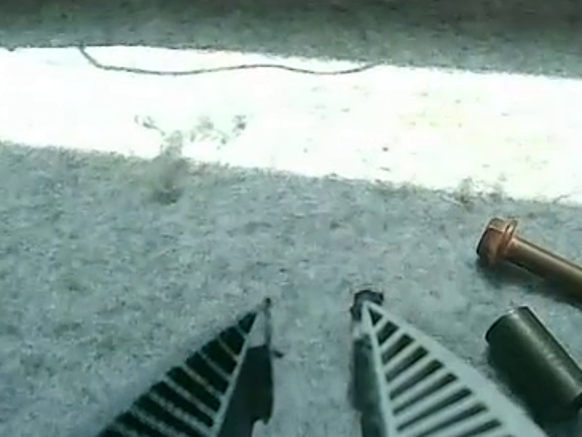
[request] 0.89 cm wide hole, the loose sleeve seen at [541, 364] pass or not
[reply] No.
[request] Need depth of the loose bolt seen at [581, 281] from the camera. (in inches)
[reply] The depth is 10.2 in.
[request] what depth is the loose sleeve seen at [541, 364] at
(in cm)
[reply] Looks like 22.8 cm.
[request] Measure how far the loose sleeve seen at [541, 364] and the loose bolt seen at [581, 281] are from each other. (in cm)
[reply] 4.5 cm
